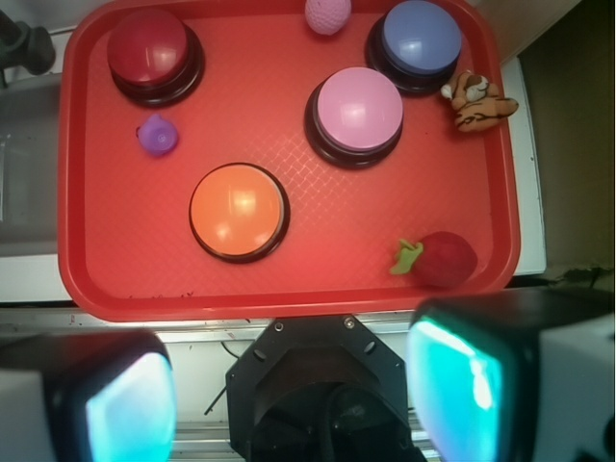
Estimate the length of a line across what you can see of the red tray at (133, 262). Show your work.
Actual size ≈ 40.7 cm
Opposite edges: (60, 160), (511, 160)
Apparent size = 511 - 60 = 451 px
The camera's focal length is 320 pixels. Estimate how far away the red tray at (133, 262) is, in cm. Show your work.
Distance = focal length · actual size / apparent size = 320 · 40.7 / 451 = 28.9 cm
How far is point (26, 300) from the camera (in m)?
0.282
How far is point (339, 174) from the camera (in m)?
0.286
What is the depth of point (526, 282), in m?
0.290
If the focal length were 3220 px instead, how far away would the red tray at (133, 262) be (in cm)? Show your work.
Distance = focal length · actual size / apparent size = 3220 · 40.7 / 451 = 290.6 cm
